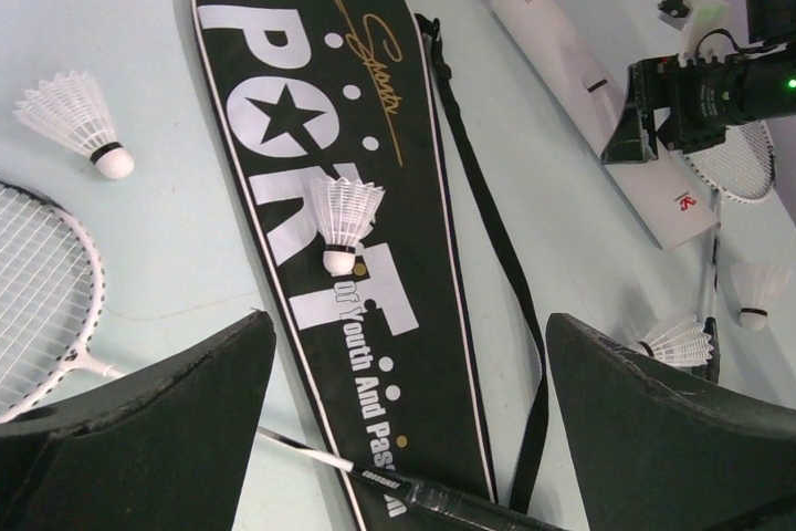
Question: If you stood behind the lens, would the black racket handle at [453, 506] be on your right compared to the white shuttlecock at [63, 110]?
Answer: Yes

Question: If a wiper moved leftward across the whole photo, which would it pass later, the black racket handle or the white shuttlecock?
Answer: The white shuttlecock

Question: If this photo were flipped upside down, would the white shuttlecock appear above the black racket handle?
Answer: No

